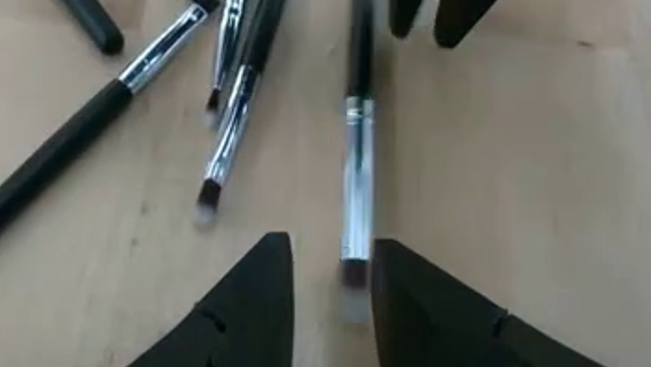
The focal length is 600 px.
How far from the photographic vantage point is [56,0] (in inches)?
5.74

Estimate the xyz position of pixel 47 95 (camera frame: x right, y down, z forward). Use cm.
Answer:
(-6.4, -2.0, 13.3)

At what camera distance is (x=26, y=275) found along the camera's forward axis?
11.4cm

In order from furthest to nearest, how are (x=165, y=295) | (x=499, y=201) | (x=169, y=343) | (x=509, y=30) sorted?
(x=509, y=30) > (x=499, y=201) > (x=165, y=295) > (x=169, y=343)

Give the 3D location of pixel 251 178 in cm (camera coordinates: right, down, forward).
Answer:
(-1.6, -0.1, 13.2)

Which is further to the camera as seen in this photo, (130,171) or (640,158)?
(640,158)

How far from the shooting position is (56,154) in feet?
0.40

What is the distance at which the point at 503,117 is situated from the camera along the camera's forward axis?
0.15 metres

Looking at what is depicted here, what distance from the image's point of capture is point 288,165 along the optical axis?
0.441 feet

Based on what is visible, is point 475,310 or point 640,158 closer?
point 475,310

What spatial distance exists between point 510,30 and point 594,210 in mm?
54

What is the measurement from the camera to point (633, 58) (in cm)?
16.7

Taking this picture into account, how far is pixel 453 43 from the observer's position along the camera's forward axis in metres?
0.15

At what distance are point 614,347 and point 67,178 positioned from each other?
0.388 feet

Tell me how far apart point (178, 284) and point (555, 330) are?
3.02 inches

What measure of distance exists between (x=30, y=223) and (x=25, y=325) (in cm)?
2.1

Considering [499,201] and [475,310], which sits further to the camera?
[499,201]

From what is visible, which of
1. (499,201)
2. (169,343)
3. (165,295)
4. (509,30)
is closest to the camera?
(169,343)

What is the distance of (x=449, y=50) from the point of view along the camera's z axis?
0.519 feet

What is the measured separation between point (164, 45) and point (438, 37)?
0.07 meters

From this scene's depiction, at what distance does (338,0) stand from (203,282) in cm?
8.5

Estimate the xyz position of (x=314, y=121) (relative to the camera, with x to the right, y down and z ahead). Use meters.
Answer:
(-0.003, -0.015, 0.141)

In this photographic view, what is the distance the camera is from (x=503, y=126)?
0.489 feet
